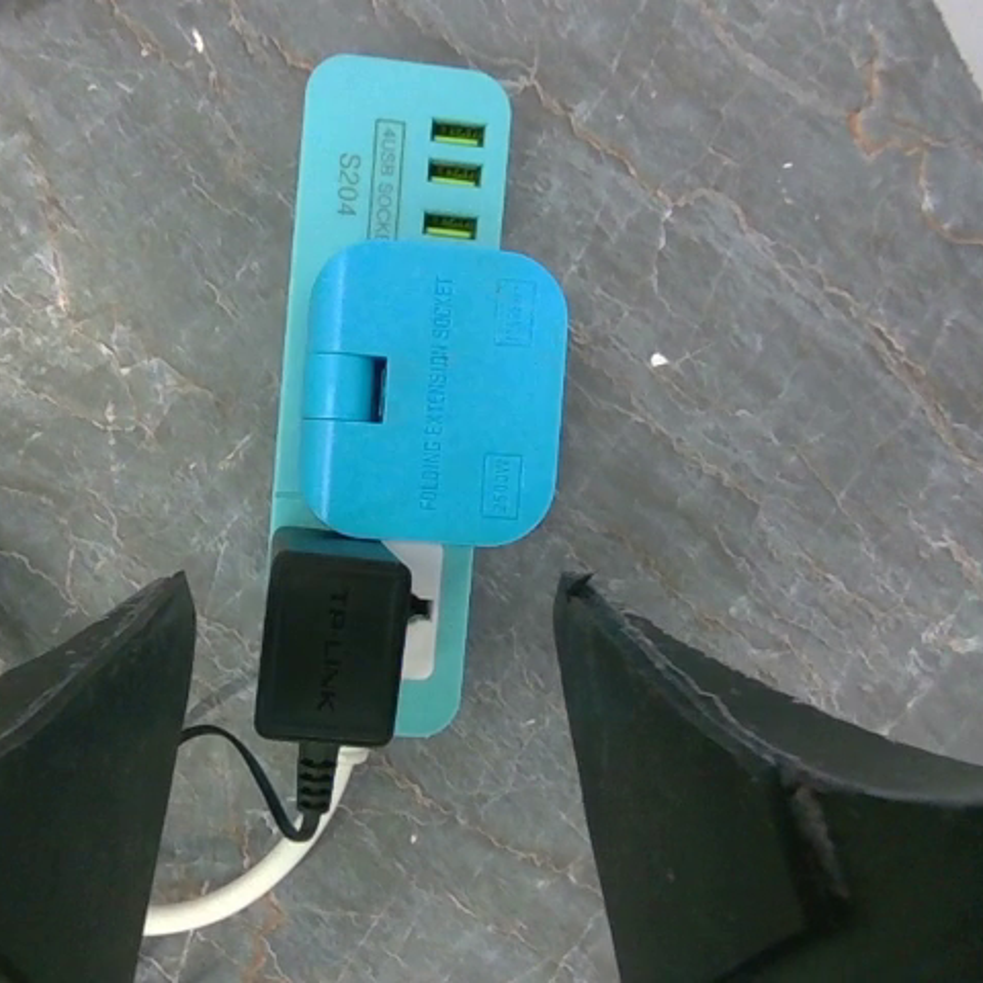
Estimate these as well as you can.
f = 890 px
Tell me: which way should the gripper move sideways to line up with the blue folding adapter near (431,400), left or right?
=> right
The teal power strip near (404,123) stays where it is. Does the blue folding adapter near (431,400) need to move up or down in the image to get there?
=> up
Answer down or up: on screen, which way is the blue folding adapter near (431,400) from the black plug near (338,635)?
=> up
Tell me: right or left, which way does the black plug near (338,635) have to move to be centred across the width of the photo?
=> right
